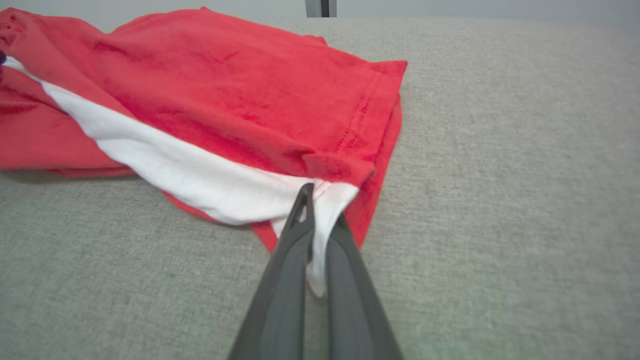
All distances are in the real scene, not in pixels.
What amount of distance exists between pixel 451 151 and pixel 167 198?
0.478 feet

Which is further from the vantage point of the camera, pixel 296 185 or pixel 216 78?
pixel 216 78

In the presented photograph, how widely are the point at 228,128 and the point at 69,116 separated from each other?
4.04 inches

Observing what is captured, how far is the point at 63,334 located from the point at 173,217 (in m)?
0.061

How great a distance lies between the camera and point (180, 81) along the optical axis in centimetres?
13.8

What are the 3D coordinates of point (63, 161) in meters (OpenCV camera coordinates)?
(-0.137, -0.008, 0.125)

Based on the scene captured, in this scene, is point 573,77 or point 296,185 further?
point 573,77

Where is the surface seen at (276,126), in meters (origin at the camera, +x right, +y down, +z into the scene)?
(-0.022, -0.026, 0.124)

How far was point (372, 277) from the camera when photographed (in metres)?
0.094

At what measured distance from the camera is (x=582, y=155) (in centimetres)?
12.1

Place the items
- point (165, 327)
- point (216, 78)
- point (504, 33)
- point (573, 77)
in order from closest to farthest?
point (165, 327) → point (216, 78) → point (573, 77) → point (504, 33)

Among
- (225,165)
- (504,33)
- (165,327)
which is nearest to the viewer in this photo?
(165,327)

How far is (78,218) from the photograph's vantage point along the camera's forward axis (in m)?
0.119

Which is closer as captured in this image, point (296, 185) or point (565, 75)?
point (296, 185)

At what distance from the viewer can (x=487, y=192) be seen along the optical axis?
0.110 metres

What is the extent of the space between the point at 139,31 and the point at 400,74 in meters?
0.182

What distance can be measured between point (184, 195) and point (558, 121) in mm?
207

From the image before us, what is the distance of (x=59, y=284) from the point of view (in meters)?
0.102

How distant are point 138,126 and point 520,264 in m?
0.181

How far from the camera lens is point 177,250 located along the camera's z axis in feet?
0.347

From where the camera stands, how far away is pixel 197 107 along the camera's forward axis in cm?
12.4

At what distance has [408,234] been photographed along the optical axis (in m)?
0.102

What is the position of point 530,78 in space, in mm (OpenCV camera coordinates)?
(149, -70, 166)
